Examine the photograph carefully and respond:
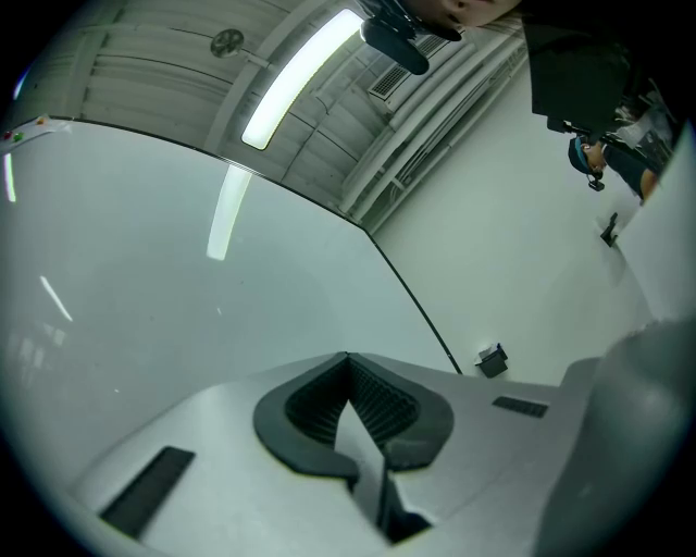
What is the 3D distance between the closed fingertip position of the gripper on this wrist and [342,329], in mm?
81

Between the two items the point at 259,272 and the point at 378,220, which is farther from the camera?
the point at 378,220

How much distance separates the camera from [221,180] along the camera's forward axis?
23.2 centimetres

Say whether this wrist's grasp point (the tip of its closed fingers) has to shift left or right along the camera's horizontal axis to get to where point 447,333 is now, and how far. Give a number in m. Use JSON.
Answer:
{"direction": "right", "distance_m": 0.696}

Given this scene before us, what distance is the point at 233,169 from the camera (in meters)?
0.287

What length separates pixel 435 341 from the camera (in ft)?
1.075

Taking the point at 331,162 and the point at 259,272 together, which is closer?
the point at 259,272

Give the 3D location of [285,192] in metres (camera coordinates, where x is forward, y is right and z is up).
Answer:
(0.383, -0.163, 0.225)

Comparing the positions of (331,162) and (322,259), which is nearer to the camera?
(322,259)

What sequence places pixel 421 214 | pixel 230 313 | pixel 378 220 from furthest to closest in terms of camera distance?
pixel 378 220 → pixel 421 214 → pixel 230 313

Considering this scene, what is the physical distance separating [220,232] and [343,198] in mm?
1377

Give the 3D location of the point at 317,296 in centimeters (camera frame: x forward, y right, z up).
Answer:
(20.1, -3.9, -2.2)

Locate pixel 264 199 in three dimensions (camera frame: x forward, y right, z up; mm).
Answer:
(287, -165, 156)

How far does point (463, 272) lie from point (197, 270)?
1348 millimetres

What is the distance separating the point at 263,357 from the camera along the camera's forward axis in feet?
0.371

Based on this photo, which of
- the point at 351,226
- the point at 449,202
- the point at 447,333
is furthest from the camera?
the point at 449,202

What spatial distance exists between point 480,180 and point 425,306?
1.166 m

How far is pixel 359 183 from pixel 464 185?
3.012 ft

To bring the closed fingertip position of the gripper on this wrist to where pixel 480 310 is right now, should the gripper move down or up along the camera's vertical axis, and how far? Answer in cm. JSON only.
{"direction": "down", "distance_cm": 15.9}

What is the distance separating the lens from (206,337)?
9.3 cm

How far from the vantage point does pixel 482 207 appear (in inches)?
39.64

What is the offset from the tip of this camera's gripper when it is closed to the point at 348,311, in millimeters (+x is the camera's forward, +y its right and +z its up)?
(110, -7, 8)

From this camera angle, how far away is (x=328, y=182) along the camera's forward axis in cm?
150.3

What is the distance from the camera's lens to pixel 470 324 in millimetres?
931

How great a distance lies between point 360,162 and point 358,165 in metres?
0.038

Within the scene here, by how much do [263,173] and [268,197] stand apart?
4.346ft

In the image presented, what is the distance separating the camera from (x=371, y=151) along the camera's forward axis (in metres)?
1.259
